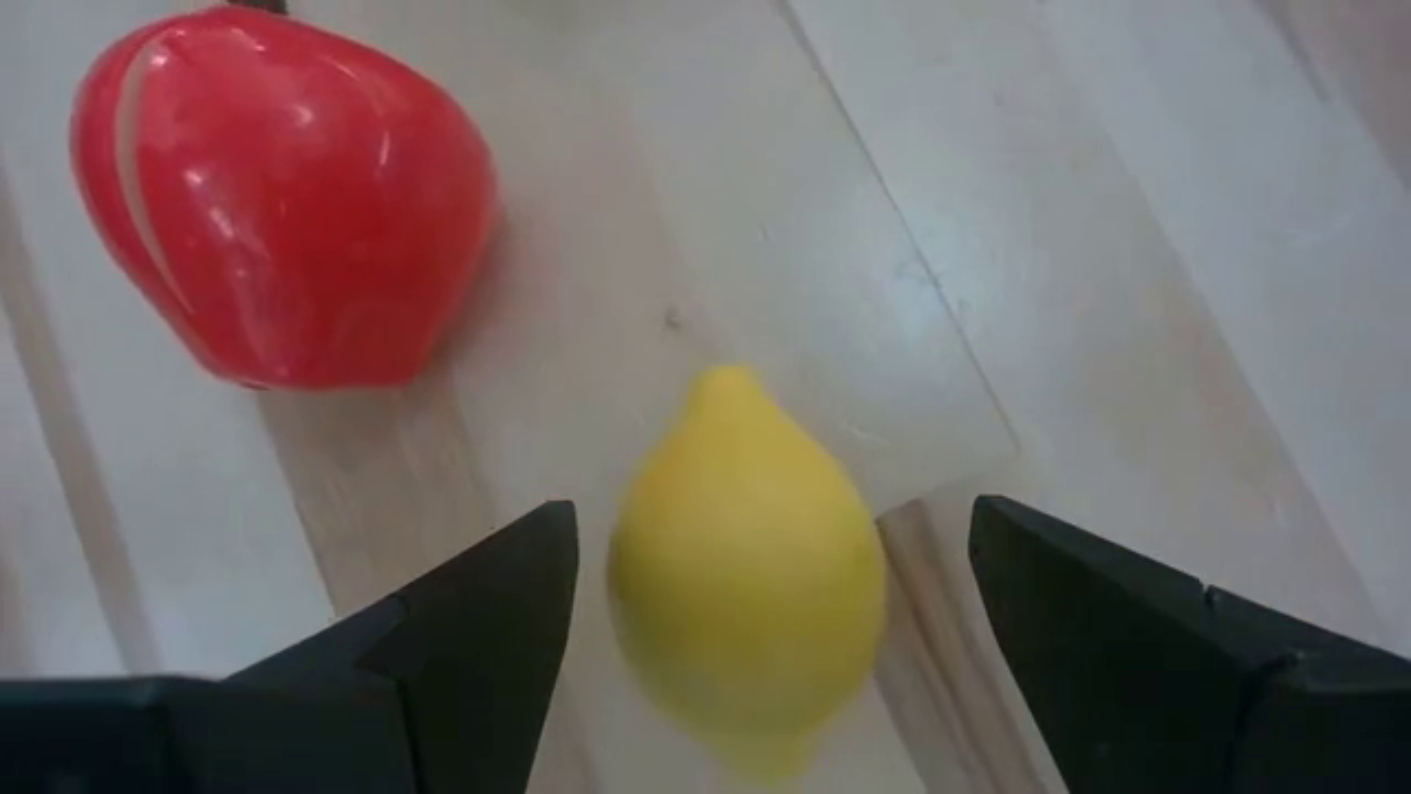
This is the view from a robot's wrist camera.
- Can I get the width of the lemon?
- For the lemon, the width is 46 millimetres.
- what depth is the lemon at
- The z-distance from the camera to the lemon is 99 millimetres.
